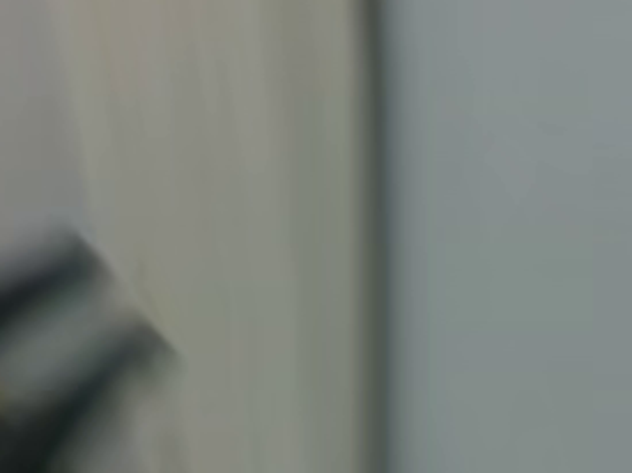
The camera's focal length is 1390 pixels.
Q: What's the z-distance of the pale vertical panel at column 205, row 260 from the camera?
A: 103.5 cm.
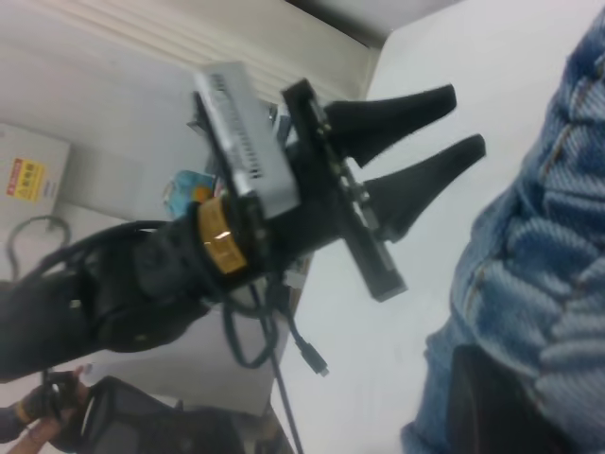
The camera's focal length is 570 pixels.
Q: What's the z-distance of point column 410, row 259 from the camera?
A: 61.7 cm.
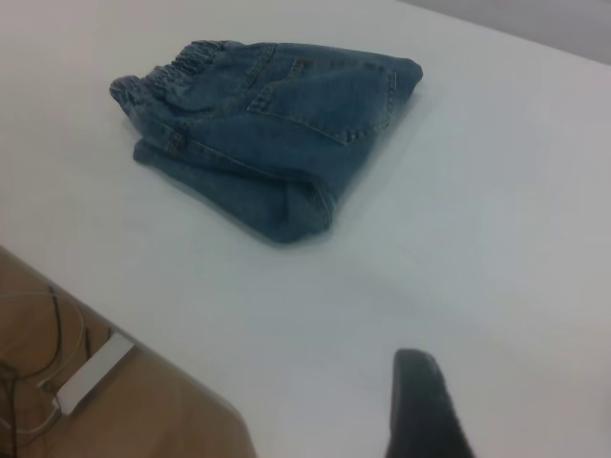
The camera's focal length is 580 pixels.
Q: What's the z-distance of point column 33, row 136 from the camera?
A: 63.9 cm.
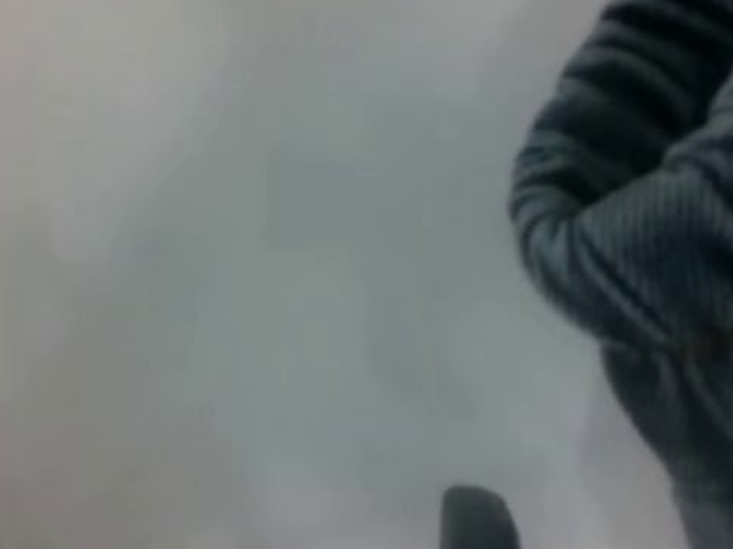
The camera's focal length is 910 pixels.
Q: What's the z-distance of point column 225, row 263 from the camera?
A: 20.8 cm.
